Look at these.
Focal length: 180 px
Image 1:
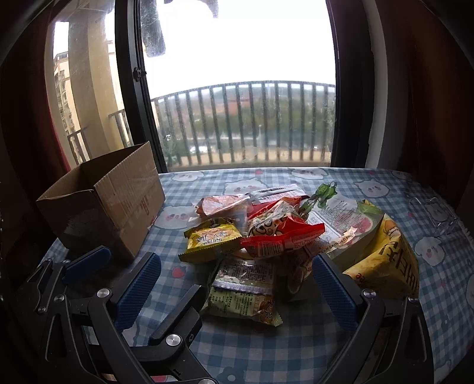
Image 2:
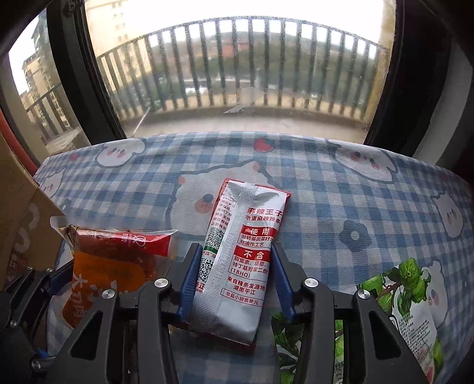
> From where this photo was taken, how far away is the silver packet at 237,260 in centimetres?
About 11.3 cm.
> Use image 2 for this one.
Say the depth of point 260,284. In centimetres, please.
10.1 cm, roughly.
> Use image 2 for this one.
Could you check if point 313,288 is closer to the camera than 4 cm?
No.
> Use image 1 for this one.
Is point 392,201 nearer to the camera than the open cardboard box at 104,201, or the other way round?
the open cardboard box at 104,201
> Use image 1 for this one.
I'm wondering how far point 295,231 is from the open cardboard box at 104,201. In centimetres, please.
Straight line: 25.4 cm.
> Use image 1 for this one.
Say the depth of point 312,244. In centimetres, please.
The camera is 20.0 cm from point 312,244.
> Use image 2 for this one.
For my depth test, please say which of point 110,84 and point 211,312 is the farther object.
That would be point 110,84.
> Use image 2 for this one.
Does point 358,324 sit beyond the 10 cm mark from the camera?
No.
